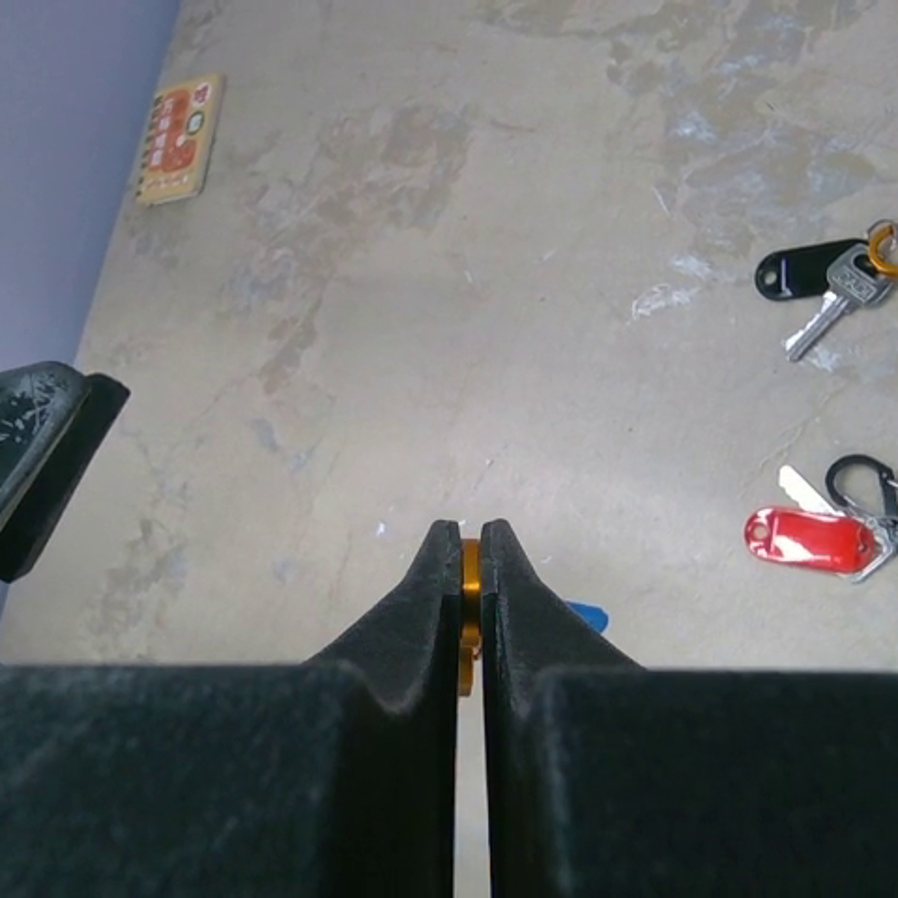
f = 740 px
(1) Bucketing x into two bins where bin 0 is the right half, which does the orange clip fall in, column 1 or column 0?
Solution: column 0
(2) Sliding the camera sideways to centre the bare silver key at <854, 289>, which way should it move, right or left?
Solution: right
